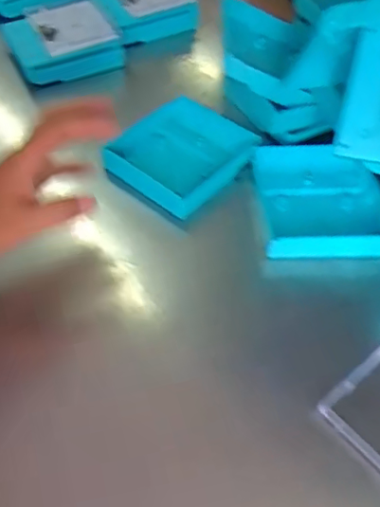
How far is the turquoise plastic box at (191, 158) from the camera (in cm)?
52.6
